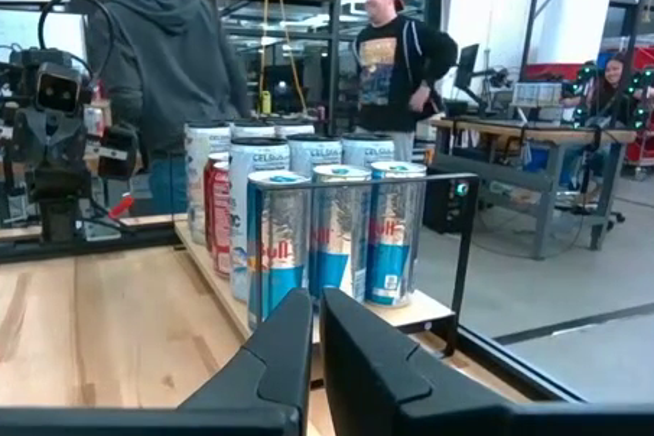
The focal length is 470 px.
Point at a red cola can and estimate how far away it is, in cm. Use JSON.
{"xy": [218, 225], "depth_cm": 50.0}
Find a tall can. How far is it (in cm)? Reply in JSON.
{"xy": [341, 204], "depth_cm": 40.0}
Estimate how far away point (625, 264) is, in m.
2.930
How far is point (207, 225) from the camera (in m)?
0.573
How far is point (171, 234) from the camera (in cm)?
74.8
